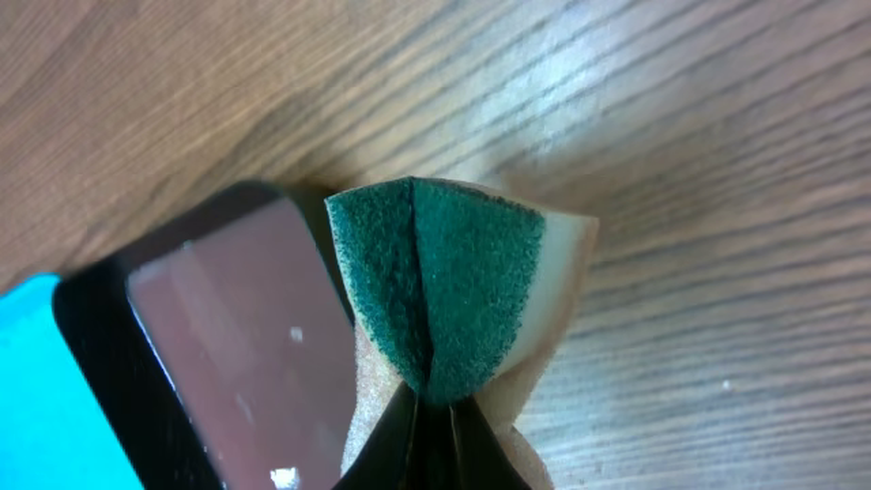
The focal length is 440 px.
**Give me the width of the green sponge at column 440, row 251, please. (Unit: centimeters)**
4.1 centimeters

